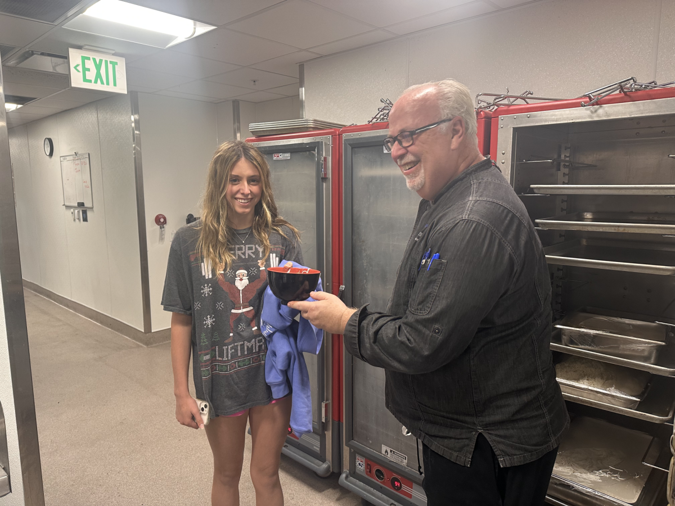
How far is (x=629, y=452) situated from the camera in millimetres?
1766

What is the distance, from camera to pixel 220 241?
1578mm

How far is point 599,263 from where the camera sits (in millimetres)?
1424

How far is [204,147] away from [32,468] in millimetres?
4184

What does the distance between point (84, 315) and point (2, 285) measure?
207 inches

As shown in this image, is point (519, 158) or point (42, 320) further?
point (42, 320)

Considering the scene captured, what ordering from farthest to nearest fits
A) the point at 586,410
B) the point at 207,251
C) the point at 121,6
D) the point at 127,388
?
1. the point at 127,388
2. the point at 121,6
3. the point at 586,410
4. the point at 207,251

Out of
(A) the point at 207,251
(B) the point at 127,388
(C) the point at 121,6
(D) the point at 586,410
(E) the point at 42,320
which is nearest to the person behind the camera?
(A) the point at 207,251

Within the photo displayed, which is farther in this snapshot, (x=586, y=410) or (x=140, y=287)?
(x=140, y=287)

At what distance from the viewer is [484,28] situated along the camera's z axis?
2312 mm

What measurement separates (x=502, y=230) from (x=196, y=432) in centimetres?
262

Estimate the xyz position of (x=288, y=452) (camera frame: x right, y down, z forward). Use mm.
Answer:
(-272, 1103, 2547)

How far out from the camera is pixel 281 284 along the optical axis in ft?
4.41

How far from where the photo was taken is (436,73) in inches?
99.5

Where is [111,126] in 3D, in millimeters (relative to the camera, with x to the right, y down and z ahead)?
(-2215, -1239, 4527)

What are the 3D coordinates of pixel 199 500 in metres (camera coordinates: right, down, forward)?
(-0.70, 1.25, 2.33)

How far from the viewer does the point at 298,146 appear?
7.44 ft

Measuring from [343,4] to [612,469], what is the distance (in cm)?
224

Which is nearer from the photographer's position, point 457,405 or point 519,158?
point 457,405

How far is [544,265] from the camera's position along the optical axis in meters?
1.21

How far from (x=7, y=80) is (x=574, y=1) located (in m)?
4.13

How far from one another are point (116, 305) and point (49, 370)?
3.41 feet

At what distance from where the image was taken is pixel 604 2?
1.95m
